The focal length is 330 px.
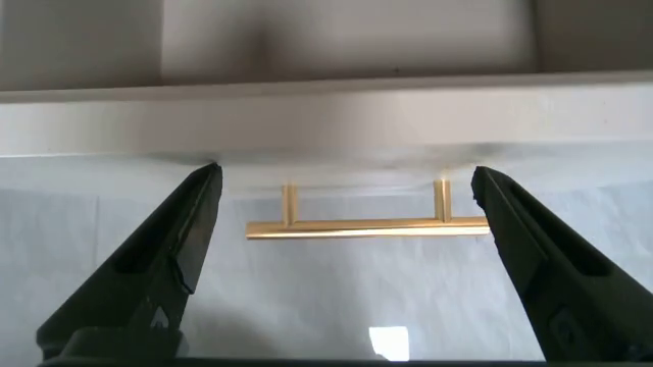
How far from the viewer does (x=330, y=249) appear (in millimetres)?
291

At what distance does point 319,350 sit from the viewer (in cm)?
28.5

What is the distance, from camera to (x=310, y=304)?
29.0cm

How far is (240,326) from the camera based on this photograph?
0.946 feet

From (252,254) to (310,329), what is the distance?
0.272 feet

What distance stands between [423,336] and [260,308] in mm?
144

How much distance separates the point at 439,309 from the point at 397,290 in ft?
0.13

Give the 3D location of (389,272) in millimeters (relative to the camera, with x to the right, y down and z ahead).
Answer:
(57, 77, 290)

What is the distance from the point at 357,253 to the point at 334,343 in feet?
0.26

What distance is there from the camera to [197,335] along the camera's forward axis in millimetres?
290

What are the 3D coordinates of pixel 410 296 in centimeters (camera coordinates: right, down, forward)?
(7.6, 9.8, 28.9)

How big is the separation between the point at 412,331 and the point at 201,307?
18.5 centimetres

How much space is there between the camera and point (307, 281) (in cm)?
29.0

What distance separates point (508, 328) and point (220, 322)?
0.25 meters

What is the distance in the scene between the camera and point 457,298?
0.945 feet

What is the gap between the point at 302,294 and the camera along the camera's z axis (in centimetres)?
29.0

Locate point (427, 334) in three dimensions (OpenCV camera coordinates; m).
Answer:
(0.090, 0.131, 0.287)

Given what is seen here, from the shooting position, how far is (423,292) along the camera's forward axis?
28.9 cm
